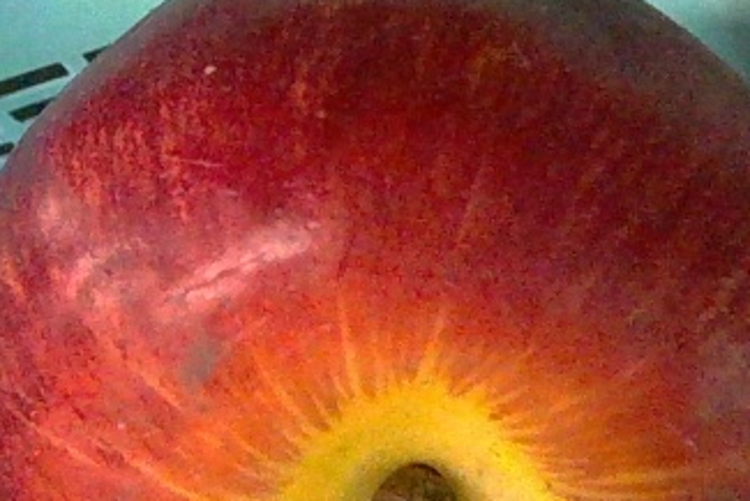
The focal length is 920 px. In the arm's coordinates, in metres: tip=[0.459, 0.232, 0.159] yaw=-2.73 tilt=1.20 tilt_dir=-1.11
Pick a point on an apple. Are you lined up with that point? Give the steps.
Apple: pixel (428, 359)
Spot straight below the gripper: (384, 390)
Offset right in the picture ≈ 0.005 m
Offset up in the picture ≈ -0.016 m (measured parallel to the ground, though from here the point appears above the landing spot)
Picture right, in the arm's axes = (cos(yaw), sin(yaw)) = (cos(-2.73), sin(-2.73)) = (-0.916, -0.400)
Picture up, in the arm's axes = (-sin(yaw), cos(yaw)) = (0.400, -0.916)
Move = offset right * picture right + offset up * picture up = 0.005 * (-0.916, -0.400) + (-0.016) * (0.400, -0.916) = (-0.011, 0.013) m
Goal = tip + move = (0.459, 0.232) + (-0.011, 0.013) = (0.448, 0.245) m
Length of the move = sqrt((-0.011)^2 + 0.013^2) = 0.017 m
Lined up (within 0.02 m)? 0.017 < 0.02, so yes
